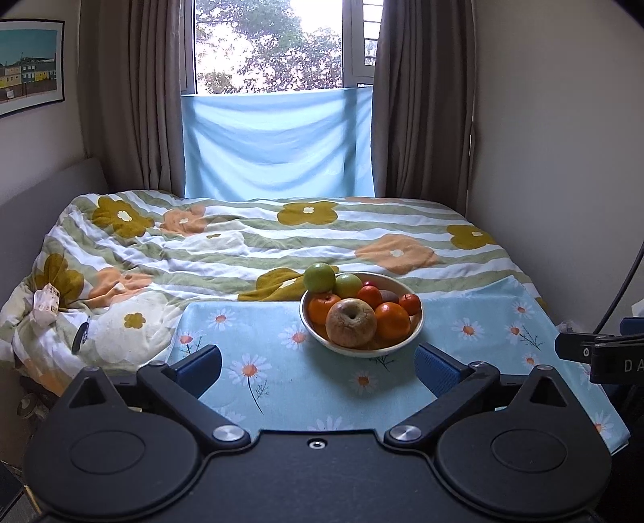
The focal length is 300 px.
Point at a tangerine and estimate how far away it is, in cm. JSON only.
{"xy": [394, 324], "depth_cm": 42.8}
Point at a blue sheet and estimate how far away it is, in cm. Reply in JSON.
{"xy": [300, 144], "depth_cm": 161.8}
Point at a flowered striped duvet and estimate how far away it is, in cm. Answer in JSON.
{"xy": [126, 260], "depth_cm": 102.0}
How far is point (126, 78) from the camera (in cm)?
111.3
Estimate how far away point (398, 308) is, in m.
0.442
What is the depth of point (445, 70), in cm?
120.0
